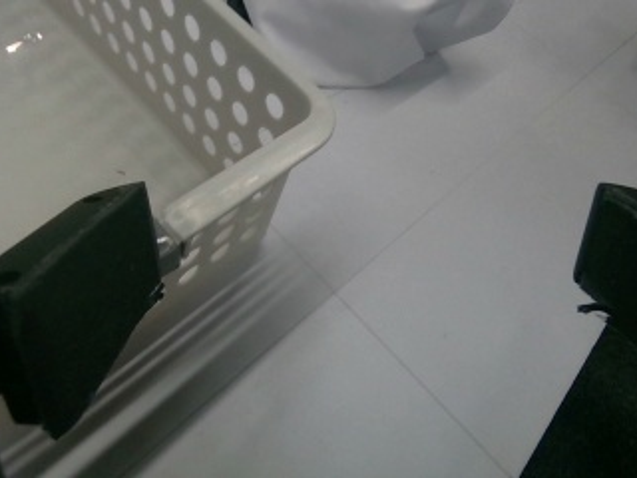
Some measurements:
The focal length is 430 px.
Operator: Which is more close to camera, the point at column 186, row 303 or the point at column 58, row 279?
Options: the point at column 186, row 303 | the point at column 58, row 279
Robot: the point at column 58, row 279
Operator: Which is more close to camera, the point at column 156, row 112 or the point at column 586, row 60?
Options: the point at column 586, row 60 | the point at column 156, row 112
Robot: the point at column 156, row 112
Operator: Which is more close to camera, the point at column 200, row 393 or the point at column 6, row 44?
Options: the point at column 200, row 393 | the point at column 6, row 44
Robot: the point at column 200, row 393
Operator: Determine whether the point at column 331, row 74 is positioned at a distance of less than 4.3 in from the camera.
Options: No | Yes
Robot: No
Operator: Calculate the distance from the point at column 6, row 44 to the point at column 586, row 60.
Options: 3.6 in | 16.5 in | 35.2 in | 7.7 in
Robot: 16.5 in
